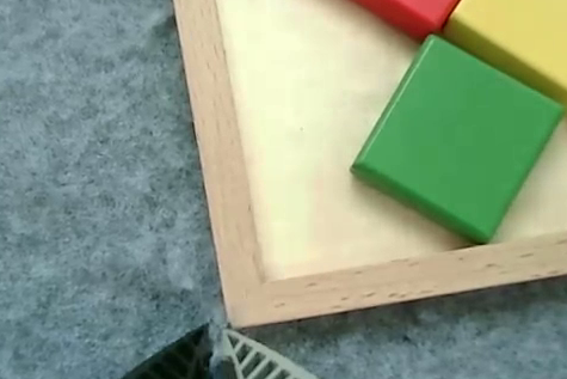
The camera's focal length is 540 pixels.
Question: Is the breadth of the green square smaller than 6.4 cm? (Y/N)
Answer: Y

